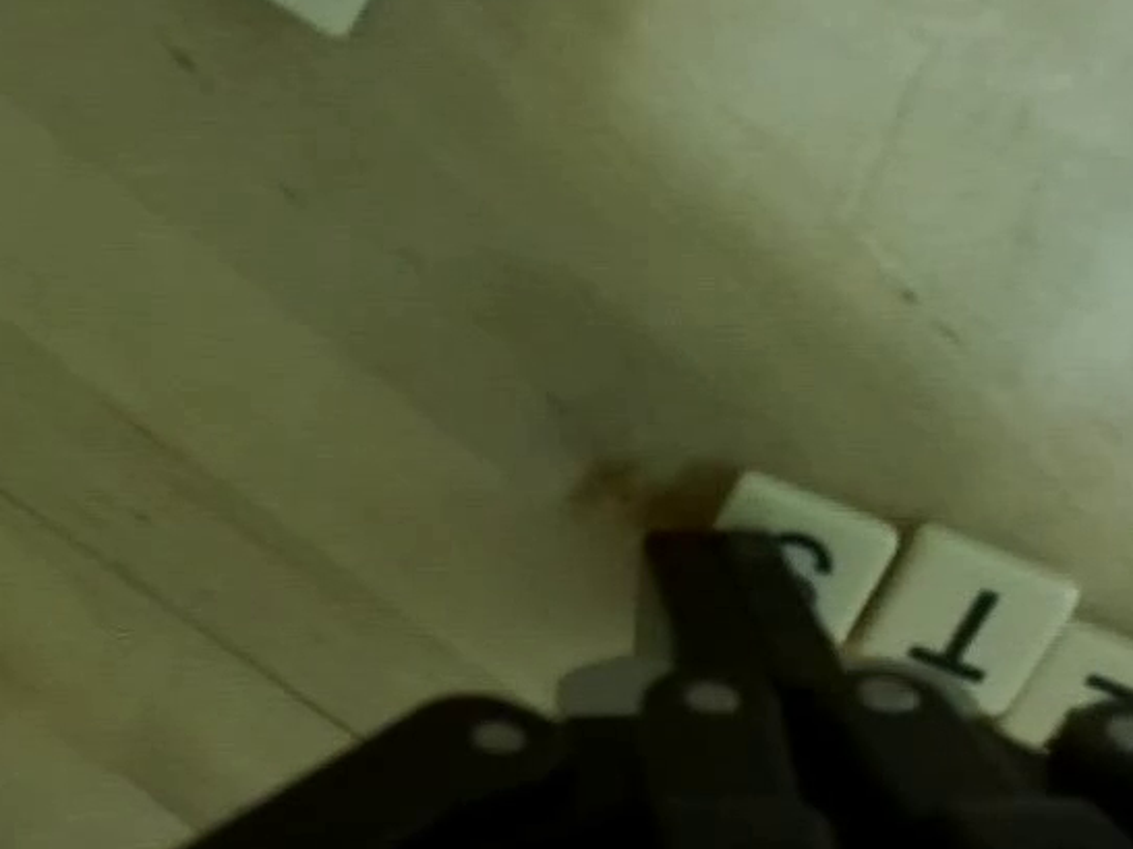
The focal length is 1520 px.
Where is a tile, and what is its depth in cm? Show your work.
Pixel: (972, 611)
Endpoints: (891, 581), (1043, 653)
Span in pixels = sqrt((1043 - 891)^2 + (653 - 581)^2) = 168 px
Actual span ≈ 1.9 cm
Depth = focal length * actual span / span in pixels = 1520 * 1.9 / 168 = 17.2 cm
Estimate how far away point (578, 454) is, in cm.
17.2
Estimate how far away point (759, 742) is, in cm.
12.0
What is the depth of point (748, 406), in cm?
16.6
